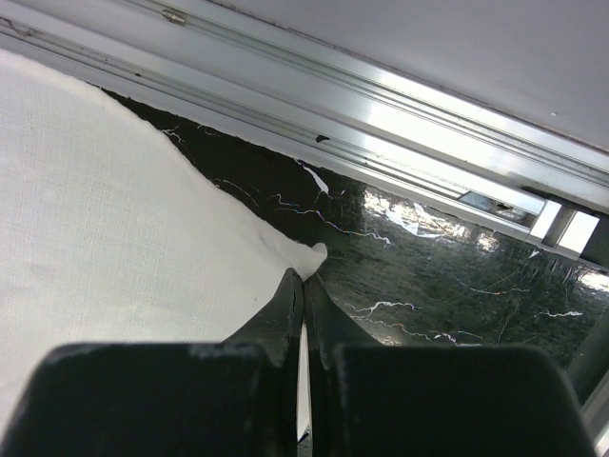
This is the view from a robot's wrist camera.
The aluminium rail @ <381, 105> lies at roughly 8.9 inches from the camera.
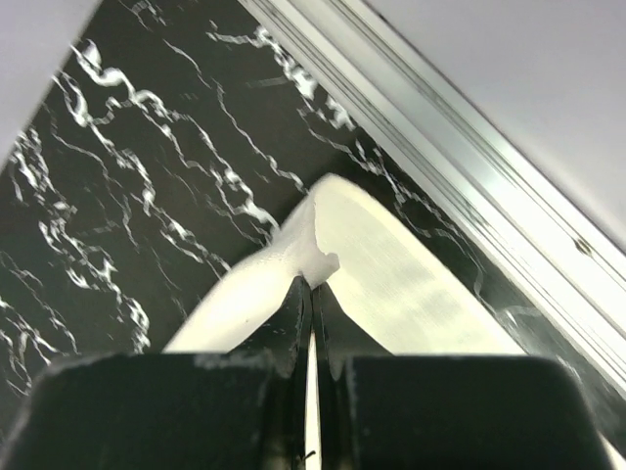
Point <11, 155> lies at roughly 14.3 inches from the camera.
